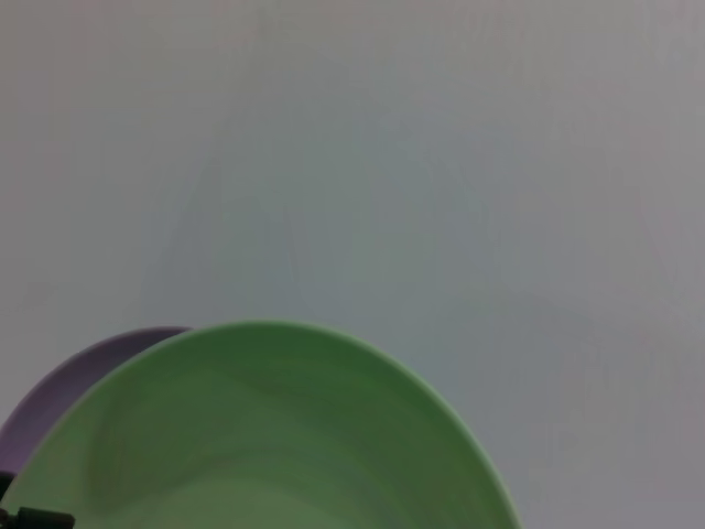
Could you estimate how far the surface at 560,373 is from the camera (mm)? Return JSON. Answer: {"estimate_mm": 538}
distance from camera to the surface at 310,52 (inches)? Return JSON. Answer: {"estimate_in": 25.5}
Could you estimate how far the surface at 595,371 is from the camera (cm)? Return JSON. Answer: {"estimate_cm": 53.3}
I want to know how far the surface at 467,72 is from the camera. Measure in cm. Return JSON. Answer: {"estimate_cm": 61.2}
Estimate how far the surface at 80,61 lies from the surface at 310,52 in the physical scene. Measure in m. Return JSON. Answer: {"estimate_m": 0.229}
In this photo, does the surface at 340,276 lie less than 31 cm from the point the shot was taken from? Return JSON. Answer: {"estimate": false}
